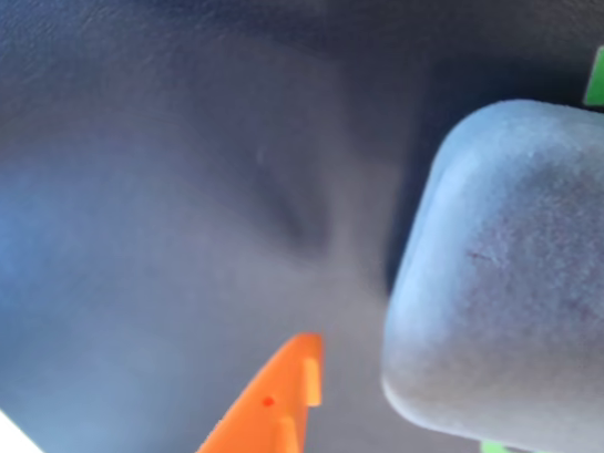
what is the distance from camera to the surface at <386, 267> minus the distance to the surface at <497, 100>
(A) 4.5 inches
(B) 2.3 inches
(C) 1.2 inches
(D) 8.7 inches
C

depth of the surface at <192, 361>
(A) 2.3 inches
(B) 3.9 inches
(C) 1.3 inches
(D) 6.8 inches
D

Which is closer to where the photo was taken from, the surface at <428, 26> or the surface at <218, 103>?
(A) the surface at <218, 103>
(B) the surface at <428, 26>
B

